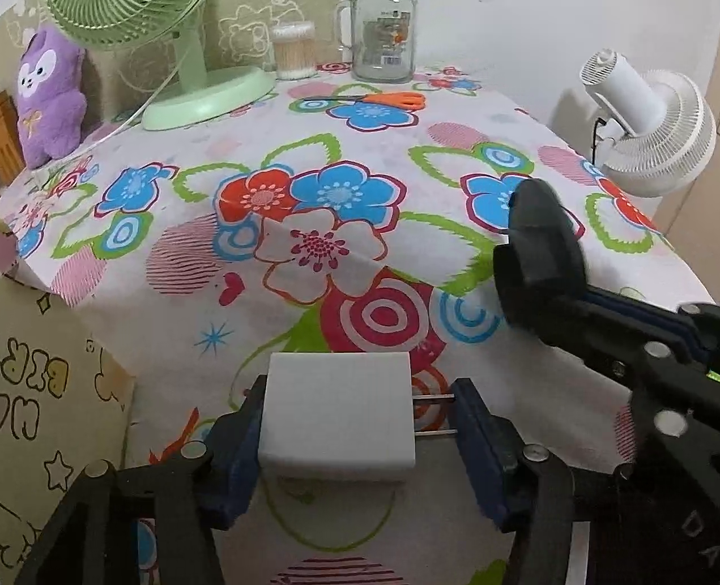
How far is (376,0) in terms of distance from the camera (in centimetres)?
28.9

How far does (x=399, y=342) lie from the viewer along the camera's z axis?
0.142 meters

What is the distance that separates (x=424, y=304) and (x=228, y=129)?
10.29 inches

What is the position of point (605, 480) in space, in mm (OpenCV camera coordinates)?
(62, 48, 62)

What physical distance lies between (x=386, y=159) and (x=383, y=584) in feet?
0.804

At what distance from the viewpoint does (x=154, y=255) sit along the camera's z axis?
0.590ft

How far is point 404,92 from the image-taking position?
1.125ft

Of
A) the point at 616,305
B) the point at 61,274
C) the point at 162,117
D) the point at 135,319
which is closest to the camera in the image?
the point at 616,305

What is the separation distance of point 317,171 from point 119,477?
21.3 cm

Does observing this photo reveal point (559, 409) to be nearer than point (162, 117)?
Yes

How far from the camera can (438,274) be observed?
0.541 feet

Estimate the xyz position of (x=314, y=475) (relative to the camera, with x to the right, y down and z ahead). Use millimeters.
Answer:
(-14, 55, 93)

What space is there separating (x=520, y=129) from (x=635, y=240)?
0.160 meters

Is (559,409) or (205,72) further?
(205,72)

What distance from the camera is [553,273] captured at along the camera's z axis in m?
0.108

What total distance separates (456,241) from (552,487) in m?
0.139

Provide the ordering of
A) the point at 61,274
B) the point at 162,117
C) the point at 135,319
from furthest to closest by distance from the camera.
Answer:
1. the point at 162,117
2. the point at 61,274
3. the point at 135,319

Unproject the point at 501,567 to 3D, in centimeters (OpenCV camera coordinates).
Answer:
(4.7, 9.2, 8.3)

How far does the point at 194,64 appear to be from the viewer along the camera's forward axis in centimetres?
31.6

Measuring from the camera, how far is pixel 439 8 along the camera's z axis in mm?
406

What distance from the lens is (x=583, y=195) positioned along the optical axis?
216mm

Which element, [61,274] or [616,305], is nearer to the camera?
[616,305]

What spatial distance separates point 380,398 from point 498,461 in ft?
0.132
